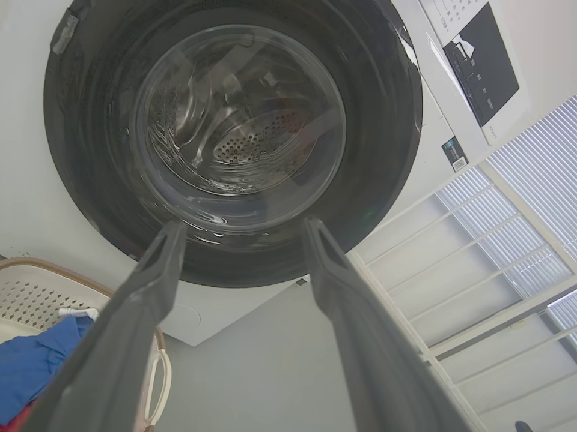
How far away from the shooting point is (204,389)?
2.307ft

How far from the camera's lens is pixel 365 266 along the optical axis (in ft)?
7.05

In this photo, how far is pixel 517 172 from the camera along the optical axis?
1728mm

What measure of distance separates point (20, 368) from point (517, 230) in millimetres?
2171

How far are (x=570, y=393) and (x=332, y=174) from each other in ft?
7.30

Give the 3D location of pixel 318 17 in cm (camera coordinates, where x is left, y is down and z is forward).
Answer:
(-3.4, -22.7, 33.2)

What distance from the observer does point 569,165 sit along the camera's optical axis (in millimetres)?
1636

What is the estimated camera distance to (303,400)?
0.99 m

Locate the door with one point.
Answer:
(235, 132)

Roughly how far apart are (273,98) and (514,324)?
208.2 centimetres

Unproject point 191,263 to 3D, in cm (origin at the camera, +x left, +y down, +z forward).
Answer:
(16.3, 8.0, 48.2)

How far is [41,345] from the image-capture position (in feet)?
1.35

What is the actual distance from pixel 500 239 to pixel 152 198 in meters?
1.98

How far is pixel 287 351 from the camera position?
3.599 ft

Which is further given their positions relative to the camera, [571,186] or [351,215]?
[571,186]

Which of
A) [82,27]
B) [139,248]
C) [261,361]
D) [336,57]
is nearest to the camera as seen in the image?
[82,27]

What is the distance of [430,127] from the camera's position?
471 millimetres

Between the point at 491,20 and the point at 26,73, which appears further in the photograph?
the point at 491,20
